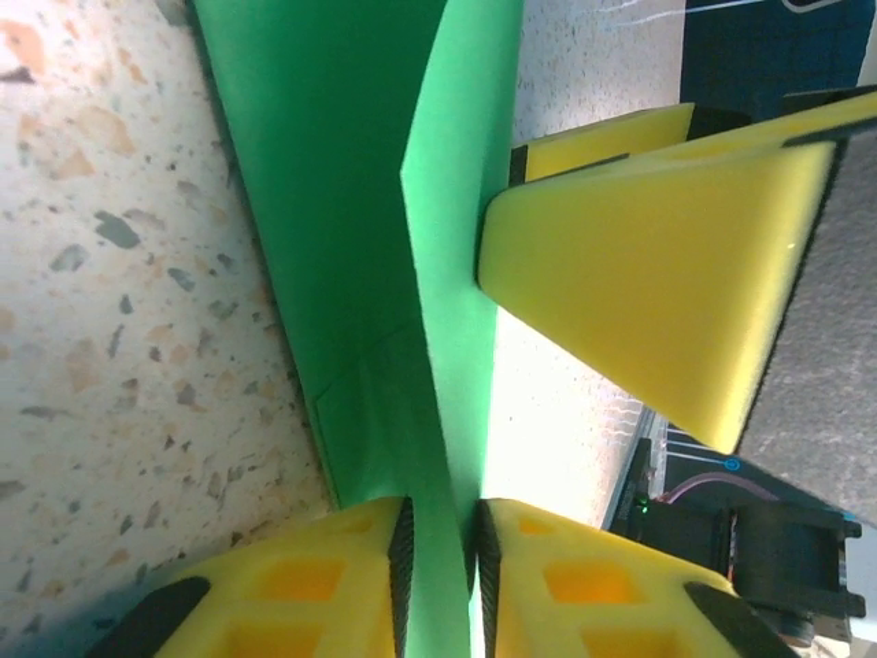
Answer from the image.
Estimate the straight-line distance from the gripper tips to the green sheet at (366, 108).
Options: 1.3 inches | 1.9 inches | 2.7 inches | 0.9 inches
2.7 inches
